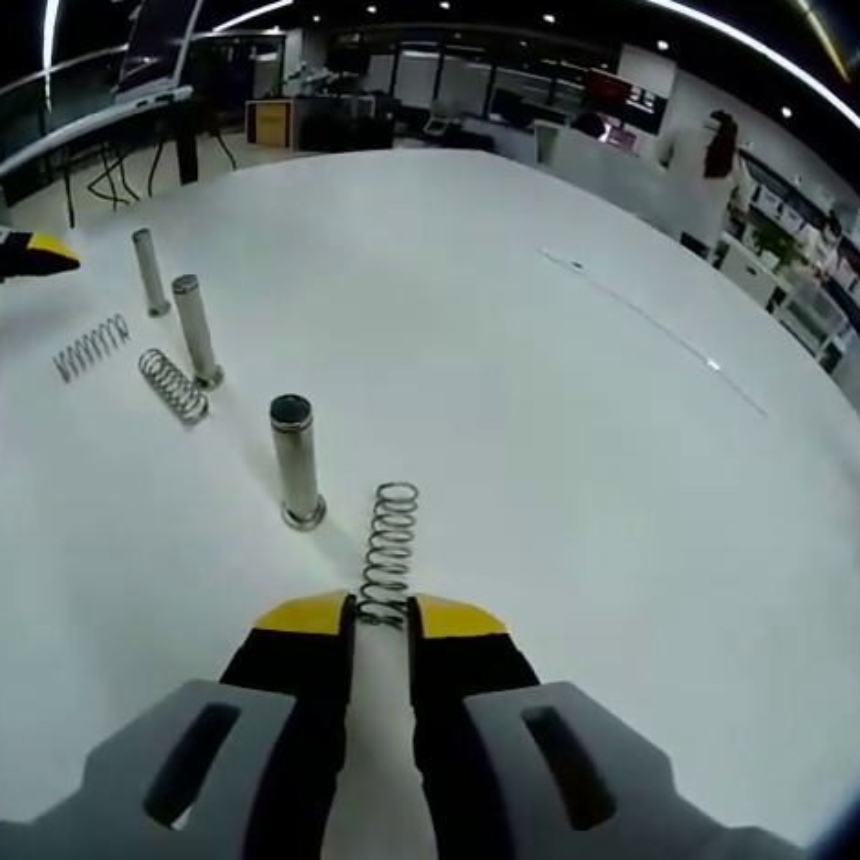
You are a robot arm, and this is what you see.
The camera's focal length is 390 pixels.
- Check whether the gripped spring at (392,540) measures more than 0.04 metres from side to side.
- No.
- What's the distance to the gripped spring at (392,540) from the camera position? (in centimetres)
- 14.0 centimetres.
